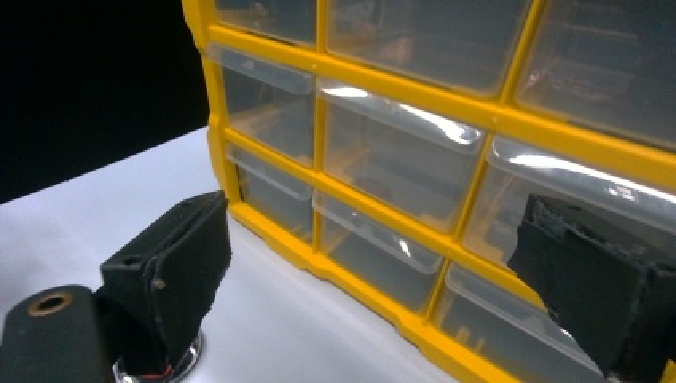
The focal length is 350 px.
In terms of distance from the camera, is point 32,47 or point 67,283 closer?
point 67,283

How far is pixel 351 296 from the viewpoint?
1.108ft

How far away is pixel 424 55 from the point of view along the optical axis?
189 millimetres

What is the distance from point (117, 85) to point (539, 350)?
121.7 centimetres

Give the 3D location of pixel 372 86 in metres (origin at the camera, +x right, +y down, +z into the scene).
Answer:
(0.021, -0.064, 0.212)

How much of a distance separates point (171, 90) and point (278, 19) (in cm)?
106.3

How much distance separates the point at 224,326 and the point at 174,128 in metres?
1.098

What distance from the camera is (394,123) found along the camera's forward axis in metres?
0.207

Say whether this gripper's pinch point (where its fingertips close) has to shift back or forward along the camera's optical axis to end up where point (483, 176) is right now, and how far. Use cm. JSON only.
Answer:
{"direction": "forward", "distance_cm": 8.2}

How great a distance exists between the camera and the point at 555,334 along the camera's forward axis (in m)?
0.202

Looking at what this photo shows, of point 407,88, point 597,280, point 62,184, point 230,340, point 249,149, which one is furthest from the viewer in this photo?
point 62,184

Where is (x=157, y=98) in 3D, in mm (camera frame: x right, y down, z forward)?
(-594, -305, 1136)

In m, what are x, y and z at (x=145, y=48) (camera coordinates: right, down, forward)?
(-0.582, -0.432, 1.046)

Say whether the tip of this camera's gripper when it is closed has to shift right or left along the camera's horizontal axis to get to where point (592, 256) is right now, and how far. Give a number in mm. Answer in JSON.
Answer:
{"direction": "right", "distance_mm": 44}

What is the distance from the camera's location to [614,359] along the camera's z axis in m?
0.066

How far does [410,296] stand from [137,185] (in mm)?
382

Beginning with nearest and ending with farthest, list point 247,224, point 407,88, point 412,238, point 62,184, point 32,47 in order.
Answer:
point 407,88 < point 412,238 < point 247,224 < point 62,184 < point 32,47

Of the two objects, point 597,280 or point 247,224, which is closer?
point 597,280

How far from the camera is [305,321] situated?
12.34 inches

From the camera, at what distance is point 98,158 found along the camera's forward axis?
111.1cm

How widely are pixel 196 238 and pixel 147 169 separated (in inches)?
18.84

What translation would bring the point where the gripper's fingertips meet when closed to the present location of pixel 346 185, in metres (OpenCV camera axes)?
(-0.001, -0.011, 0.163)

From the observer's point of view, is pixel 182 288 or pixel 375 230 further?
pixel 375 230

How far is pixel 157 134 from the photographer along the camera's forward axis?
1.197m

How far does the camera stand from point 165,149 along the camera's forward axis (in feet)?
1.759

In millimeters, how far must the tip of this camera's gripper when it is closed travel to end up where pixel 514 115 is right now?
105
